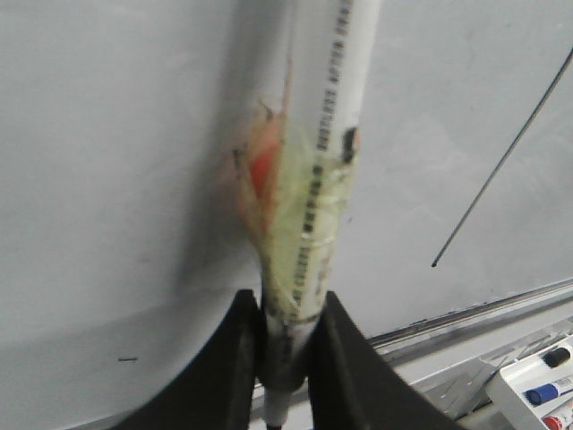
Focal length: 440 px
Check the photo: how much farther is the spot at (512, 14) than the spot at (325, 403) (mm)? Roughly is fine. Tell me briefly.
By about 32 millimeters.

What's the depth to the spot at (311, 18) (mm)? Roughly is fine. Tell me briefly.
Depth: 74 millimeters.

How much distance lies between the spot at (325, 403) and the spot at (37, 212), point to point (mm)? Roughly is fine. Tell me briefly.
Just about 65 millimeters.

Distance from camera to the spot at (37, 212): does it exceed 210 millimeters?
No

